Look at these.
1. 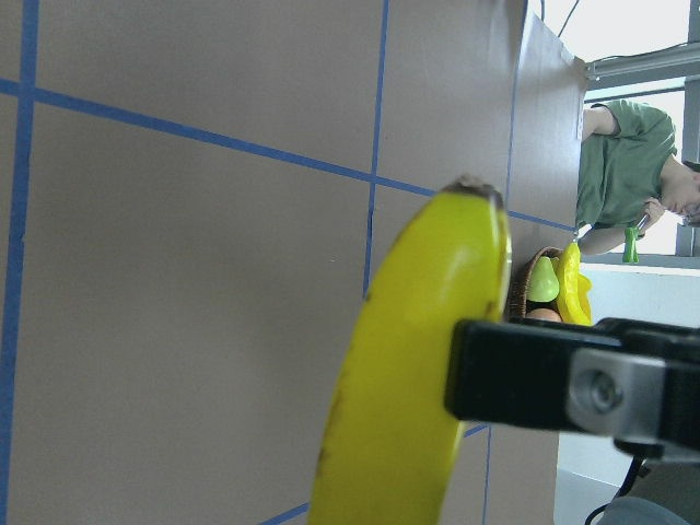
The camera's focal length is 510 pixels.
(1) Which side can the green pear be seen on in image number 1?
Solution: right
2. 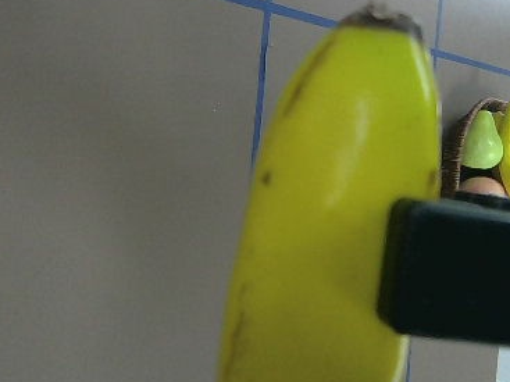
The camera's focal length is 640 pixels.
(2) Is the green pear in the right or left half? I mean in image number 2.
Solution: right
